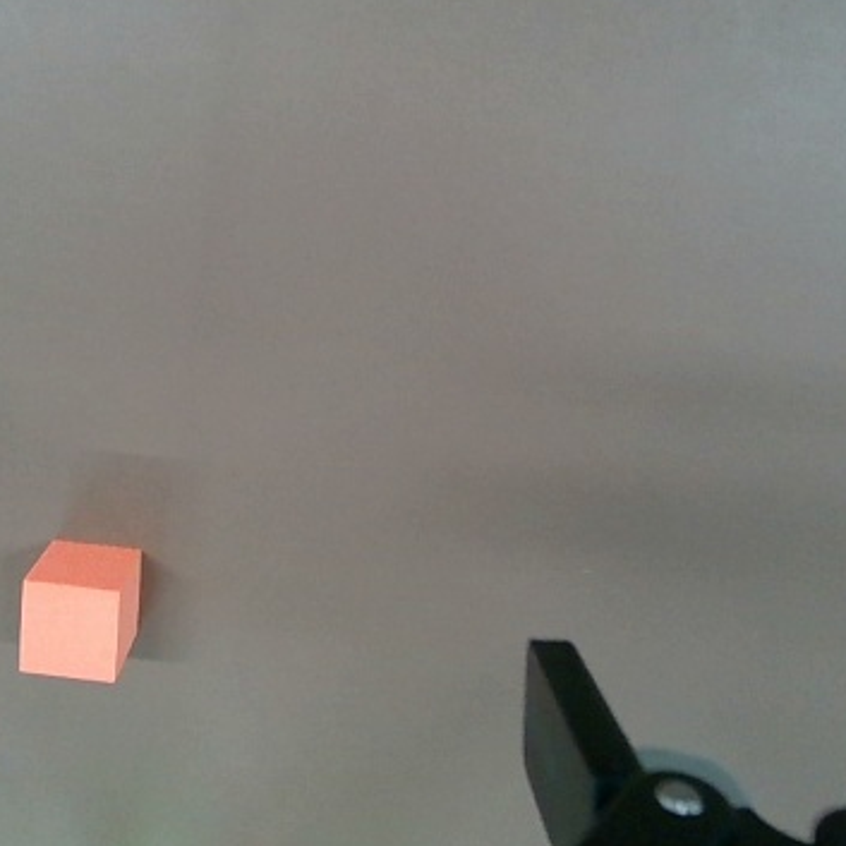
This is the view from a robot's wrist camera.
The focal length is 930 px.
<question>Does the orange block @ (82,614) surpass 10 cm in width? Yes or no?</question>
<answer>No.</answer>
